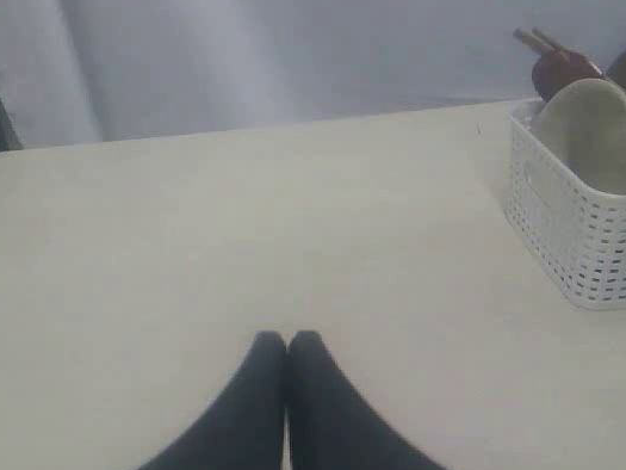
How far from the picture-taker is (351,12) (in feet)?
2.490

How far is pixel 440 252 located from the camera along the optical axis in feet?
1.577

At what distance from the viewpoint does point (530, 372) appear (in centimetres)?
37.3

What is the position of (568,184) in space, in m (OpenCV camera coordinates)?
(0.172, -0.034, 0.405)

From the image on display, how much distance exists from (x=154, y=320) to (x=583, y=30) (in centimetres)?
70.0

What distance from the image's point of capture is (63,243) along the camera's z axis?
526 millimetres

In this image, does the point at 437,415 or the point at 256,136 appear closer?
the point at 437,415

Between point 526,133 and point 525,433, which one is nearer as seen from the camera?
point 525,433

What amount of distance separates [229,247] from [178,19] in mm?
373

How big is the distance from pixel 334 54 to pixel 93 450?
0.595 metres

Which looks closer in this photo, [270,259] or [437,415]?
[437,415]

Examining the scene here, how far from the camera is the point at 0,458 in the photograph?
0.342 m

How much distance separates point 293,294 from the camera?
448 millimetres

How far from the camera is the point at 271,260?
1.594 feet

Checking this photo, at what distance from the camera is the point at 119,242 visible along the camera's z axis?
52.2cm

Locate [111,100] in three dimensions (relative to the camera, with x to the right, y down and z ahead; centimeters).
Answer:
(-26.7, -17.8, 77.0)

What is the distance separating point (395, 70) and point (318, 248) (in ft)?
1.327
